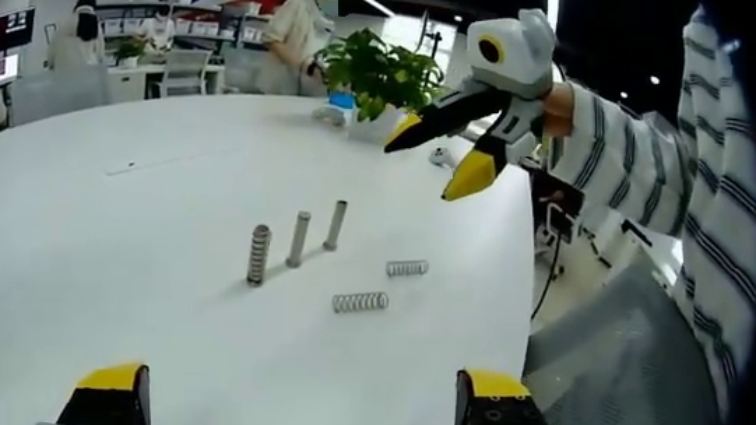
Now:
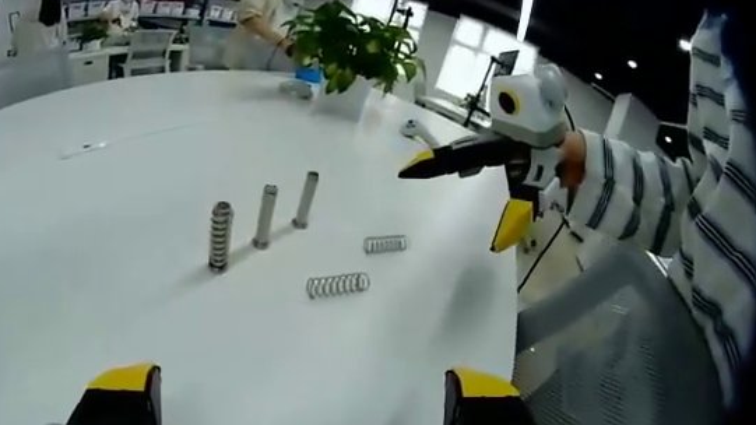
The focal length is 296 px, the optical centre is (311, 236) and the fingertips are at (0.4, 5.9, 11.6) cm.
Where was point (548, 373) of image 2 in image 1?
[556, 397]
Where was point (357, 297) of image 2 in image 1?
[378, 314]
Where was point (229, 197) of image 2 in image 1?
[267, 220]
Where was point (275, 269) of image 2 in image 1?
[305, 286]
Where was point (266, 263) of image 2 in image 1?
[297, 281]
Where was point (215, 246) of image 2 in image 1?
[254, 263]
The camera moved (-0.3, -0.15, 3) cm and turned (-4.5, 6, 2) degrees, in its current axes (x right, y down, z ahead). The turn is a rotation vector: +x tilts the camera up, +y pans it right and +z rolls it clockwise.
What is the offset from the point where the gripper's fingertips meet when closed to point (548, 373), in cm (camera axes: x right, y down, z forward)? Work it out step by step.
In image 1: (556, 397)
Lens distortion: too large to triangulate
Estimated depth ≈ 19.5 cm
Right of the camera ≈ 23.2 cm
Down from the camera ≈ 13.4 cm
Offset = (right, down, depth) - fingertips = (23.2, 13.4, 19.5) - (0.4, 5.9, 11.6) = (22.8, 7.5, 7.9) cm
Would the fingertips close on that exact spot? no
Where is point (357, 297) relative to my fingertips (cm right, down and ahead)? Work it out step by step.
In image 1: (378, 314)
Lens distortion: too large to triangulate
Estimated depth ≈ 24.0 cm
Right of the camera ≈ 3.9 cm
Down from the camera ≈ 5.0 cm
Offset = (right, down, depth) - fingertips = (3.9, 5.0, 24.0) - (0.4, 5.9, 11.6) = (3.5, -0.9, 12.4) cm
Would the fingertips close on that exact spot? no
